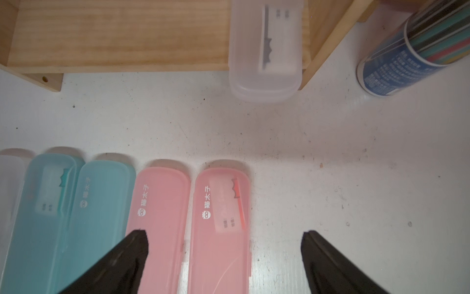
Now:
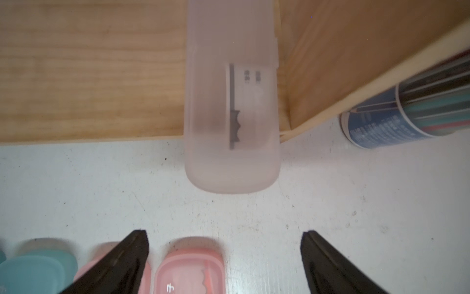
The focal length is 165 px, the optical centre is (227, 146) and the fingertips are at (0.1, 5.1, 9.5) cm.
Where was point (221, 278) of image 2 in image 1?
[248, 189]
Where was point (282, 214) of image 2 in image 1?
[300, 147]
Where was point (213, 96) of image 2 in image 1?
[252, 29]
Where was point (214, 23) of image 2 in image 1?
out of view
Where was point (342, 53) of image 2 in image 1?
out of view
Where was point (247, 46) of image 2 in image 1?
out of view
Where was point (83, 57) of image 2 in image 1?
[153, 7]
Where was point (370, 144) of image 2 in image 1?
[383, 88]
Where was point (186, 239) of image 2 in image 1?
[218, 161]
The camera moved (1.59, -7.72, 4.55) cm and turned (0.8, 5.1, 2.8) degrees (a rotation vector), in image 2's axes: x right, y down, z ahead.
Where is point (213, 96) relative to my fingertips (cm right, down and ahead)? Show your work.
In image 1: (252, 29)
Lens distortion: small, but non-square pixels can throw off triangulation
Depth ≈ 13.2 cm
Right of the camera ≈ -1.1 cm
Down from the camera ≈ -3.7 cm
From the fingertips = (right, down, depth) - fingertips = (-1.1, -3.7, 13.2) - (0.1, 5.1, 9.5) = (-1.2, -8.8, 3.7) cm
Between the fingers? no
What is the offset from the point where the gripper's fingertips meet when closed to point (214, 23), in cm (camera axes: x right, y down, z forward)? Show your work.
In image 1: out of view, so can't triangulate
Depth ≈ 14.1 cm
Right of the camera ≈ -1.0 cm
Down from the camera ≈ -9.9 cm
From the fingertips = (right, down, depth) - fingertips = (-1.0, -9.9, 14.1) - (0.1, 5.1, 9.5) = (-1.1, -15.0, 4.6) cm
Between the fingers? no
